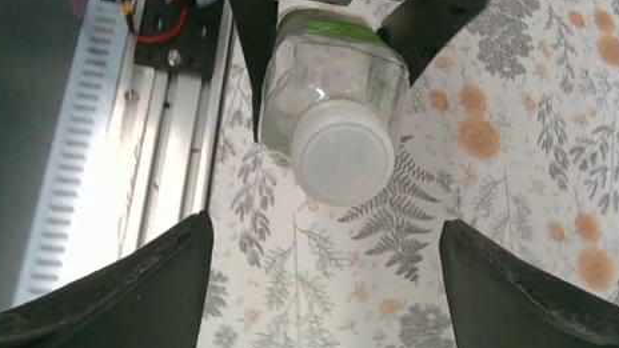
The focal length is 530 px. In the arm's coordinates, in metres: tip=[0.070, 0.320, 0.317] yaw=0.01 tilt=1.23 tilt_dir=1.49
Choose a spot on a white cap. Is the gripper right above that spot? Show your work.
White cap: pixel (343, 151)
Where the gripper would land: (243, 309)
Gap right in the picture ≈ 0.006 m
Gap up in the picture ≈ 0.027 m
Picture right, in the arm's axes = (cos(yaw), sin(yaw)) = (cos(0.01), sin(0.01)) = (1.000, 0.010)
Picture up, in the arm's axes = (-sin(yaw), cos(yaw)) = (-0.010, 1.000)
Move = gap right · picture right + gap up · picture up = 0.006 · (1.000, 0.010) + 0.027 · (-0.010, 1.000) = (0.006, 0.027) m
Target = tip + move = (0.070, 0.320) + (0.006, 0.027) = (0.076, 0.347) m
Length of the move = √(0.006² + 0.027²) = 0.028 m
Lined up (within 0.02 m)? 0.028 ≥ 0.02, so no
